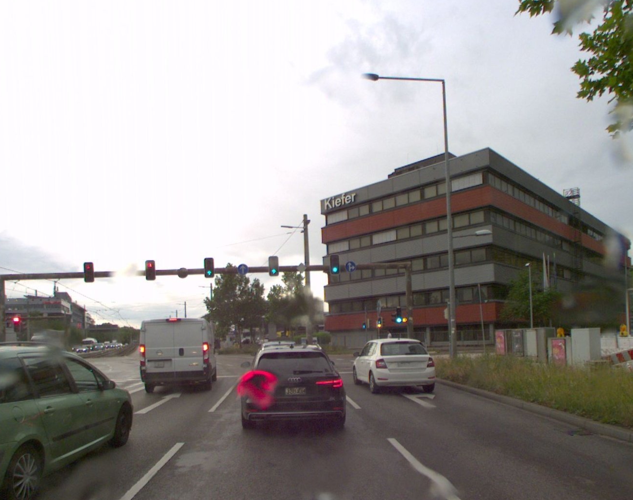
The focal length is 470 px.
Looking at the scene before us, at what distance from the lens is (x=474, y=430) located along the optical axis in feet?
23.9

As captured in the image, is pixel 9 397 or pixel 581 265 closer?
pixel 9 397

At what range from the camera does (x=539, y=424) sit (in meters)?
7.72

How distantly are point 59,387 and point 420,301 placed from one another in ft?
173

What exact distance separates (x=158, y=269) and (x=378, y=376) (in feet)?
54.4

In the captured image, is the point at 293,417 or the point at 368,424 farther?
the point at 368,424

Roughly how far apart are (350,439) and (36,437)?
173 inches

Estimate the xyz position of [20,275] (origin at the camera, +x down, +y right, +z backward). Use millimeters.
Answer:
(1296, -15901, -24218)

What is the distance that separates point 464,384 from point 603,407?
5.00 meters

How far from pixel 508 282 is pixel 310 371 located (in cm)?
4633

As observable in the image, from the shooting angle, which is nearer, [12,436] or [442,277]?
[12,436]

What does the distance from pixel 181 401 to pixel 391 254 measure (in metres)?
48.9

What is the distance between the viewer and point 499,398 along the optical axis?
10.6 metres

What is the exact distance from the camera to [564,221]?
228 ft

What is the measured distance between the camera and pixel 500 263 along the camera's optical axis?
5112 cm

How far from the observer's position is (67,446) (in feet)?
15.1

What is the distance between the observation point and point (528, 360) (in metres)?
13.1

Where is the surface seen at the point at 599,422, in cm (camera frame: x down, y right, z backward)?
(267, 438, -735)

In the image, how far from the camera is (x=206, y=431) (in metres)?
7.28

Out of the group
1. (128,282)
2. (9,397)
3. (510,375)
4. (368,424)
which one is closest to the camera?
(9,397)

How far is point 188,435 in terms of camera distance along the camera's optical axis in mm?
7011

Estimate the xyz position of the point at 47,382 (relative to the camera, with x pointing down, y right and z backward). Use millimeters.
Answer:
(1466, -3073, -4978)

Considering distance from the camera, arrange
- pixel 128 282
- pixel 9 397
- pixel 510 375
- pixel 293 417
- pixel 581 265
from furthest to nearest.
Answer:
pixel 581 265, pixel 128 282, pixel 510 375, pixel 293 417, pixel 9 397
